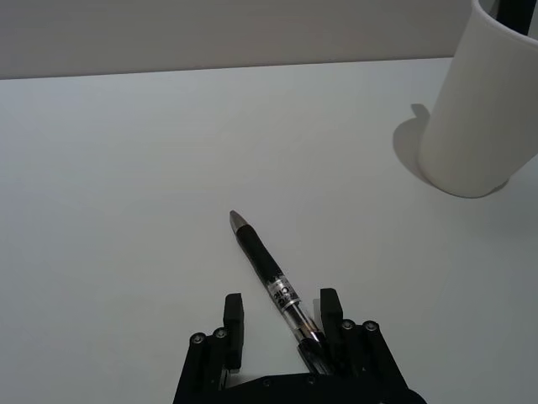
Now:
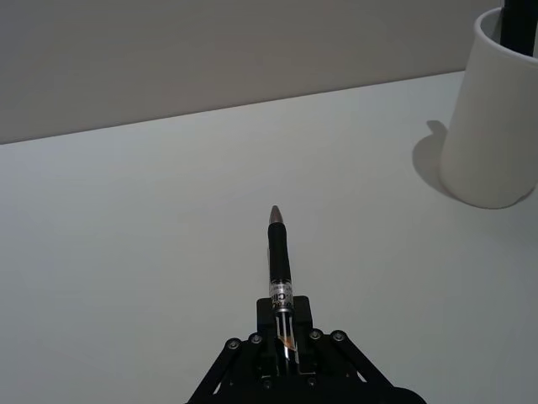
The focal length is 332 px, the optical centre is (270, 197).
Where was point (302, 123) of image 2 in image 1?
[280, 95]
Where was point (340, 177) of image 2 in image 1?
[316, 155]
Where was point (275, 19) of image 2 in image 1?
out of view
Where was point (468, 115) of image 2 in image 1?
[455, 97]
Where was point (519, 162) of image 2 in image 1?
[501, 150]
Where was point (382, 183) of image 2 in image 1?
[359, 165]
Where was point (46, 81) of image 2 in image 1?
out of view
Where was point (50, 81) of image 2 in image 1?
out of view
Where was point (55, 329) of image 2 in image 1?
out of view
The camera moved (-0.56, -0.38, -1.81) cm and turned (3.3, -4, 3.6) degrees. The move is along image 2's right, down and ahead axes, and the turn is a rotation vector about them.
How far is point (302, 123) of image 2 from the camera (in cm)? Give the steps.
In image 1: (280, 95)
Lens distortion: small
Without the rotation = (280, 95) rotated by (-3.3, 4, -3.6) degrees = (297, 114)
Disparity in y = 114 − 123 = -9 px, too small to triangulate
Depth ≈ 30.9 cm
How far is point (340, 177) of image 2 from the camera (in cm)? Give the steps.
In image 1: (316, 155)
Lens distortion: small
Without the rotation = (316, 155) rotated by (-3.3, 4, -3.6) degrees = (337, 170)
Disparity in y = 170 − 177 = -7 px, too small to triangulate
Depth ≈ 26.4 cm
